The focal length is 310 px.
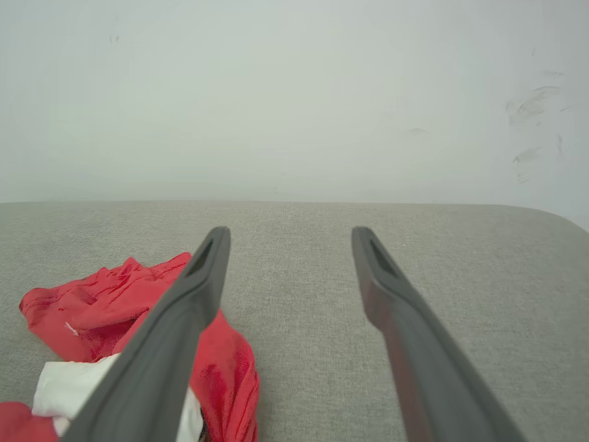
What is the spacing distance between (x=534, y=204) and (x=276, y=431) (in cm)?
65.8

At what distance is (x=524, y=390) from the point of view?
0.218 meters

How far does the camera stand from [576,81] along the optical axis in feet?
1.601

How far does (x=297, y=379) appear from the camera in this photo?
23.0cm

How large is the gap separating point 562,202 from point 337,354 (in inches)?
24.57

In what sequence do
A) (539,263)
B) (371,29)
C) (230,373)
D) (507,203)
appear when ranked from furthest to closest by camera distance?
(507,203) > (371,29) > (539,263) > (230,373)

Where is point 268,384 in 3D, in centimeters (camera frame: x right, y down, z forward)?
(-1.9, 12.1, 22.7)

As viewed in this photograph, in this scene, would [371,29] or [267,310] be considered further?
[371,29]

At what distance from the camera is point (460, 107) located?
1.739ft

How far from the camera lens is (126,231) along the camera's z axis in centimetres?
41.4

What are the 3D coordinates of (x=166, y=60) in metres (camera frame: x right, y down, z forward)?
(-0.229, -0.289, 0.537)

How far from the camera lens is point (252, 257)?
0.349 meters

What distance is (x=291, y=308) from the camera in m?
0.285

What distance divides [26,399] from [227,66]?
523mm

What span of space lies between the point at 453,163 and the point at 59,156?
2.730 feet

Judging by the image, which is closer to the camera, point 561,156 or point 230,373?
point 230,373

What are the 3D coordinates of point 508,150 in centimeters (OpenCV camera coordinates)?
(39.2, -13.0, 55.8)

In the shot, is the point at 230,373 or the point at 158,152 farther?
the point at 158,152

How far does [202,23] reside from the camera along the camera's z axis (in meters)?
0.502

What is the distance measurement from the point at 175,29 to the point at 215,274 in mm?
575

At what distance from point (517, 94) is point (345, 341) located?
20.62 inches

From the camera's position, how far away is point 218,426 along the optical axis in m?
0.169

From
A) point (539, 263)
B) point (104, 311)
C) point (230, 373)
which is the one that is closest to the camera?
point (230, 373)
